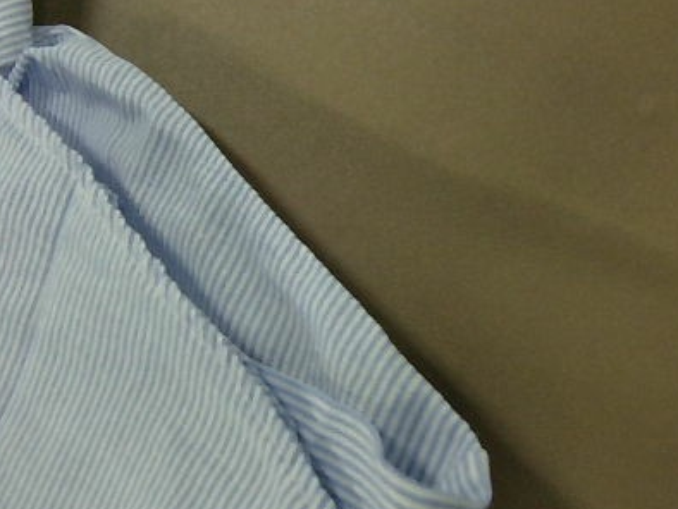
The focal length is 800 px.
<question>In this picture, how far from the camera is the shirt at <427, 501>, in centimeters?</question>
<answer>15.7 centimeters</answer>
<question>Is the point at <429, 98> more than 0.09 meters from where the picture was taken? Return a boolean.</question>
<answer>True</answer>
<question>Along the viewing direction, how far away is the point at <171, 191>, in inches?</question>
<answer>8.5 inches</answer>
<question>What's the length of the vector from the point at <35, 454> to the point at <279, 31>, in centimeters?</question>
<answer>13.0 centimeters</answer>
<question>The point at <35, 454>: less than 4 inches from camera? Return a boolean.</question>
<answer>False</answer>
